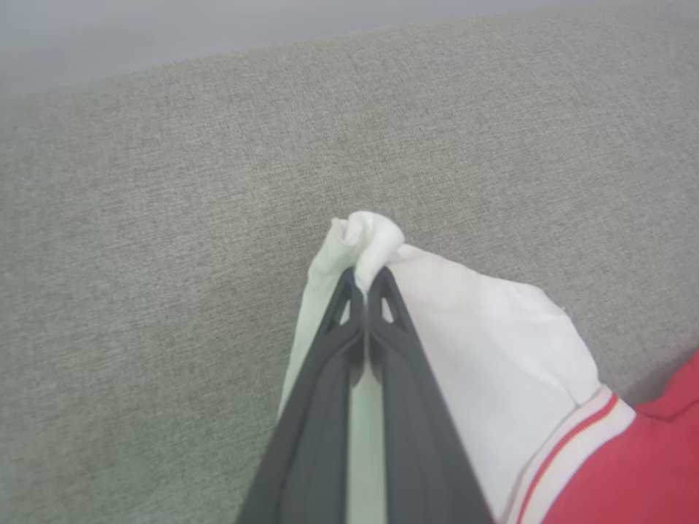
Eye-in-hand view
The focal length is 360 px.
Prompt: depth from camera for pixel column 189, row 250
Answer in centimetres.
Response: approx. 16.5 cm

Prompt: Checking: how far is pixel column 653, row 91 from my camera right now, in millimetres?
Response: approx. 217 mm

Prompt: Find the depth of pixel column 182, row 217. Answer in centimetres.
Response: approx. 17.0 cm

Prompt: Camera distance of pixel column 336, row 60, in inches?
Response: approx. 8.2 in

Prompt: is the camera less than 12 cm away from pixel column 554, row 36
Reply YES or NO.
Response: NO

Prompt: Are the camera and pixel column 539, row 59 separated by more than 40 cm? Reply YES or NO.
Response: NO

